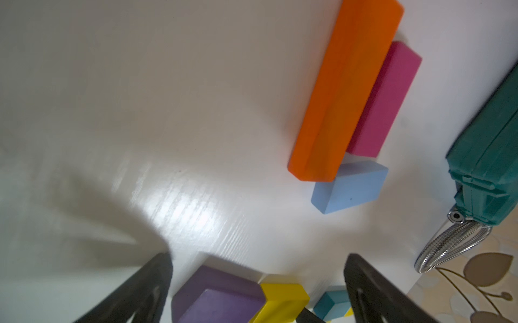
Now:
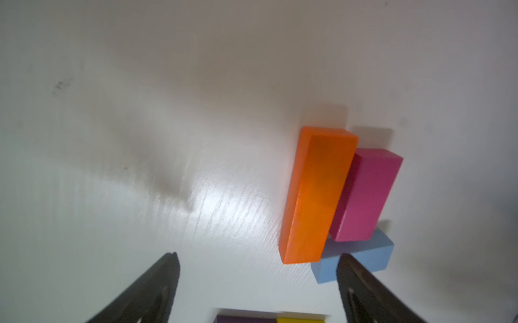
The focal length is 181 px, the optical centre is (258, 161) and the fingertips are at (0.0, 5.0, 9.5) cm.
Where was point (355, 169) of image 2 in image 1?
[386, 63]
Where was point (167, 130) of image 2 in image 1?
out of view
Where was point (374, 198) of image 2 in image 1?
[391, 105]
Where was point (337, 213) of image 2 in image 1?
[361, 119]
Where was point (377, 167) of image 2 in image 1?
[403, 65]
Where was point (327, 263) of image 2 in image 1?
[340, 183]
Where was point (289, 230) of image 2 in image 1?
[312, 137]
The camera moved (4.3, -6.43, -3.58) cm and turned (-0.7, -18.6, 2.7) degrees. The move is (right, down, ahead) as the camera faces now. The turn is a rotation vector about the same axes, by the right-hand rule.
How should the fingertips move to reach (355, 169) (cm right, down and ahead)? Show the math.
In image 1: (386, 63)
Lens distortion: small
Corrected for the turn = (386, 63) rotated by (0.7, 18.6, -2.7) degrees = (500, 12)
Disparity in y = 12 - 169 = -157 px
Pixels from centre = 12 - 161 = -149 px
Depth = (focal length * move down - pixels from centre * move ahead) / disparity = (181 * (-6.43) - (-149) * (-3.58)) / (-157) = (-1163.83 - 533.42) / (-157) = -1697.25 / (-157) = 10.8 cm
Right of the camera = (x - centre x) * depth / focal length = (355 - 258) * 10.8 / 181 = 5.8 cm
Down from the camera = (y - centre y) * depth / focal length = (169 - 161) * 10.8 / 181 = 0.5 cm
From the fingertips = (right, down, depth) - fingertips = (5.8, 0.5, 10.8) - (0.0, 5.0, 9.5) = (5.8, -4.5, 1.3) cm
Is that point where the fingertips would close? no
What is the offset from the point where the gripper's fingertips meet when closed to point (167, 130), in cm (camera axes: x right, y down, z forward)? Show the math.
In image 1: out of view, so can't triangulate
Estimated depth: about 9.4 cm
Right of the camera = (x - centre x) * depth / focal length = (167 - 258) * 9.4 / 181 = -4.7 cm
Down from the camera = (y - centre y) * depth / focal length = (130 - 161) * 9.4 / 181 = -1.6 cm
From the fingertips = (right, down, depth) - fingertips = (-4.7, -1.6, 9.4) - (0.0, 5.0, 9.5) = (-4.7, -6.6, -0.1) cm
Is that point where the fingertips would close? no
